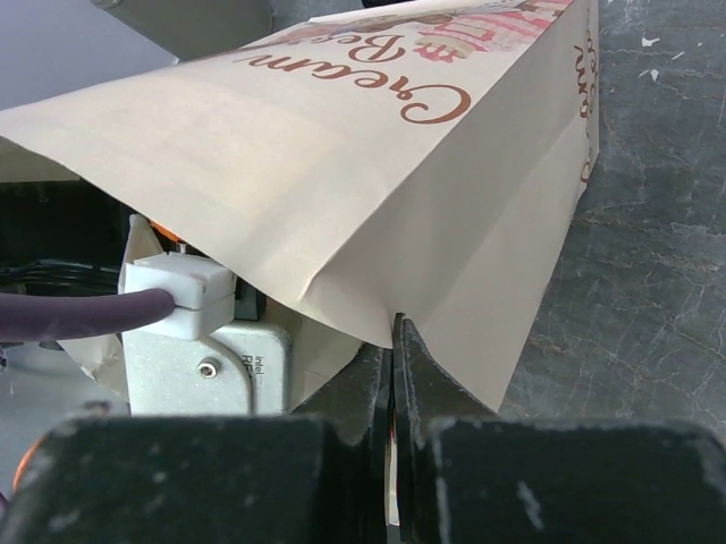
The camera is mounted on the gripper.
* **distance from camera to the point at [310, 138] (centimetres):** 14.2
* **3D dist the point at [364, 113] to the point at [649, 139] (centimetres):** 24.6
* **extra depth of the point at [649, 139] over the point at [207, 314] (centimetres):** 17.2
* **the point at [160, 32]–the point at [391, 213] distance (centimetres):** 45.6
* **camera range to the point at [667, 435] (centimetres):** 3.2
